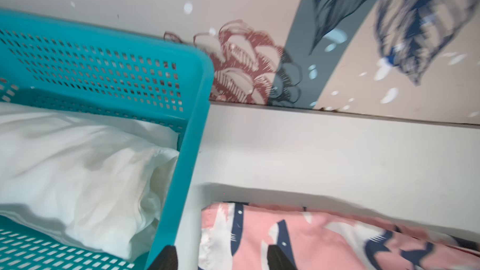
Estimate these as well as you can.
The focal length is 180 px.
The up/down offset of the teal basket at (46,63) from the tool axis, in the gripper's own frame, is 8.0 centimeters up.
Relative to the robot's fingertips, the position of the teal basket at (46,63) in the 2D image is higher.
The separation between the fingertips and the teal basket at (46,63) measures 34.3 centimeters.
